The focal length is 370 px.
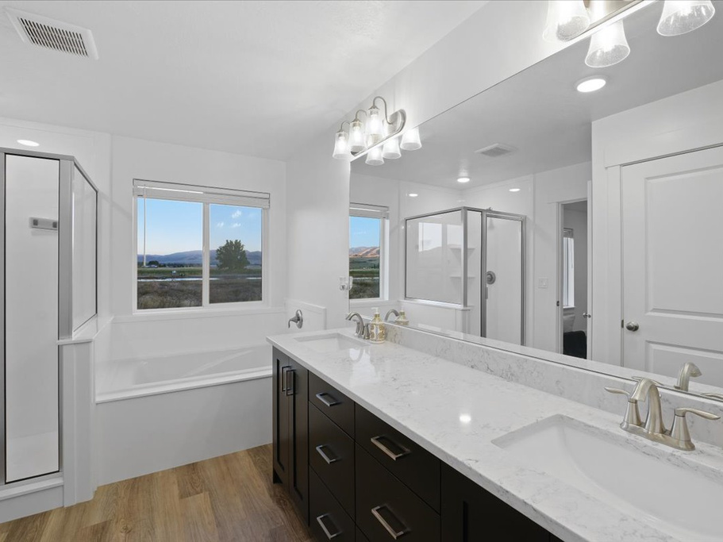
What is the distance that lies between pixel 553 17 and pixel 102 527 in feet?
9.83

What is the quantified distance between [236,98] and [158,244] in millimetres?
1764

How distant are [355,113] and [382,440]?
2.13 metres

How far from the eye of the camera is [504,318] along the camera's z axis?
151 centimetres

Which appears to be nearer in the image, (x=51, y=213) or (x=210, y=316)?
(x=51, y=213)

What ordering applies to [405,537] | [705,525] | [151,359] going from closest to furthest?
[705,525], [405,537], [151,359]

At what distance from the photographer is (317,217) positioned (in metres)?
3.10

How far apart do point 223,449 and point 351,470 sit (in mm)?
1696

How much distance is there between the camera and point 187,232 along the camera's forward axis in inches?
145

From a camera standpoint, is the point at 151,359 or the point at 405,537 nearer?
the point at 405,537

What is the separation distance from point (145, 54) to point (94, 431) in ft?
7.06

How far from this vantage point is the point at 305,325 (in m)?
3.32

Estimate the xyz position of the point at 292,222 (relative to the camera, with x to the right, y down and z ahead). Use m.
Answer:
(-0.69, -0.49, 3.75)

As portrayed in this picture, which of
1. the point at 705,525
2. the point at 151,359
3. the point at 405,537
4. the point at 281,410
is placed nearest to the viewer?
the point at 705,525

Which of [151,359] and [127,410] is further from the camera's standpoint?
[151,359]

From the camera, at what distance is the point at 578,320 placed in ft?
4.04

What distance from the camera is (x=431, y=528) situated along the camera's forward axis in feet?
3.08

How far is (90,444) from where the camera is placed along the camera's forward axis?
2212 millimetres

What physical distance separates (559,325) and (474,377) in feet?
1.22

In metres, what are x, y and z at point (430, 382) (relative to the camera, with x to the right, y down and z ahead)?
(0.26, 0.42, 1.39)

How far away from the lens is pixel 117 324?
325cm

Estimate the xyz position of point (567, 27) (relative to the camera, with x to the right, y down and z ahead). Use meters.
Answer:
(0.66, -0.78, 1.16)

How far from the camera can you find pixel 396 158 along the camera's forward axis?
2.08 metres
